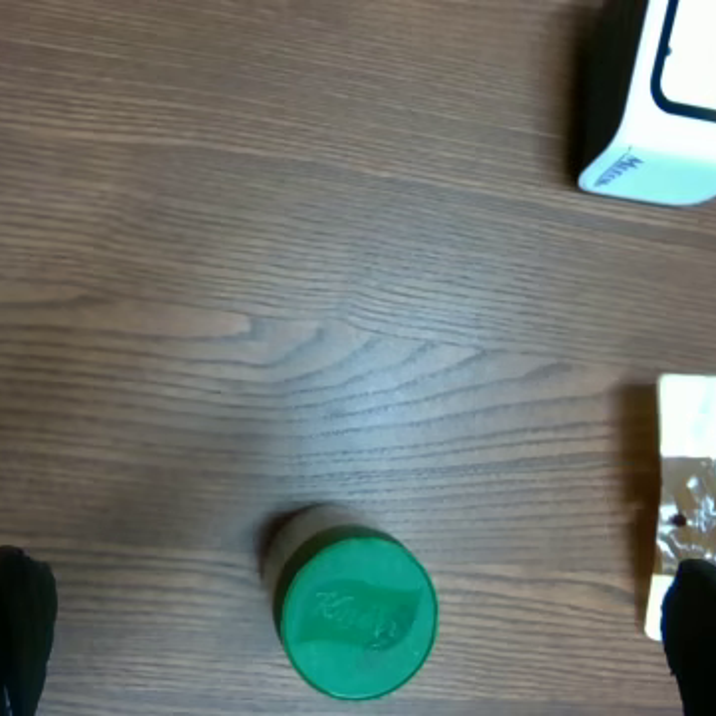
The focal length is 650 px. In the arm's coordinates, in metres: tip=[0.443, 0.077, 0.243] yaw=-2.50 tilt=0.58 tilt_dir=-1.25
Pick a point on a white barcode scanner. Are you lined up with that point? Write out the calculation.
White barcode scanner: at (691, 60)
Where the gripper would land: (250, 467)
Offset right in the picture ≈ 0.213 m
Offset up in the picture ≈ 0.208 m
Picture right, in the arm's axes = (cos(yaw), sin(yaw)) = (cos(-2.50), sin(-2.50)) = (-0.801, -0.598)
Picture up, in the arm's axes = (-sin(yaw), cos(yaw)) = (0.598, -0.801)
Move = offset right × picture right + offset up × picture up = 0.213 × (-0.801, -0.598) + 0.208 × (0.598, -0.801) = (-0.046, -0.294) m
New position = tip + move = (0.443, 0.077) + (-0.046, -0.294) = (0.397, -0.217) m
Distance to move = √((-0.046)² + (-0.294)²) = 0.298 m
Lined up (within 0.02 m)? 0.298 ≥ 0.02, so no
